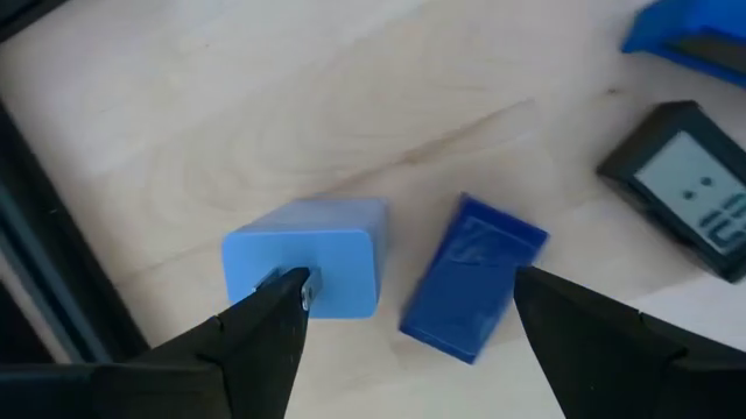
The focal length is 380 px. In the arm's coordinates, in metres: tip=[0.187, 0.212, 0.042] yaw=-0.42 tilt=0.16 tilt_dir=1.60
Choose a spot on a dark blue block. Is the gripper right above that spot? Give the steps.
Dark blue block: at (473, 277)
Going straight down, the gripper lands at: (409, 235)
Error right in the image ≈ 0.025 m
Error up in the image ≈ -0.013 m
Image right, in the arm's axes = (cos(yaw), sin(yaw)) = (cos(-0.42), sin(-0.42)) = (0.913, -0.408)
Image up, in the arm's axes = (-sin(yaw), cos(yaw)) = (0.408, 0.913)
Move = error right × image right + error up × image up = 0.025 × (0.913, -0.408) + (-0.013) × (0.408, 0.913) = (0.018, -0.022) m
Target = tip + move = (0.187, 0.212) + (0.018, -0.022) = (0.205, 0.190) m
Length of the move = √(0.018² + (-0.022)²) = 0.028 m
Lined up (within 0.02 m)? 0.028 ≥ 0.02, so no
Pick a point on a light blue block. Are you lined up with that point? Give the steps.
Light blue block: at (310, 258)
Going straight down, the gripper lands at: (409, 235)
Error right in the image ≈ -0.028 m
Error up in the image ≈ 0.006 m (measured parallel to the ground, though from here the point appears below the landing spot)
Image right, in the arm's axes = (cos(yaw), sin(yaw)) = (cos(-0.42), sin(-0.42)) = (0.913, -0.408)
Image up, in the arm's axes = (-sin(yaw), cos(yaw)) = (0.408, 0.913)
Move = error right × image right + error up × image up = -0.028 × (0.913, -0.408) + 0.006 × (0.408, 0.913) = (-0.023, 0.017) m
Target = tip + move = (0.187, 0.212) + (-0.023, 0.017) = (0.164, 0.229) m
Length of the move = √((-0.023)² + 0.017²) = 0.029 m
Lined up (within 0.02 m)? 0.029 ≥ 0.02, so no
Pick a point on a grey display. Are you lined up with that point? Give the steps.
Grey display: at (689, 185)
Going straight down, the gripper lands at: (409, 235)
Error right in the image ≈ 0.097 m
Error up in the image ≈ 0.024 m
Image right, in the arm's axes = (cos(yaw), sin(yaw)) = (cos(-0.42), sin(-0.42)) = (0.913, -0.408)
Image up, in the arm's axes = (-sin(yaw), cos(yaw)) = (0.408, 0.913)
Move = error right × image right + error up × image up = 0.097 × (0.913, -0.408) + 0.024 × (0.408, 0.913) = (0.098, -0.018) m
Target = tip + move = (0.187, 0.212) + (0.098, -0.018) = (0.285, 0.194) m
Length of the move = √(0.098² + (-0.018)²) = 0.100 m
Lined up (within 0.02 m)? 0.100 ≥ 0.02, so no
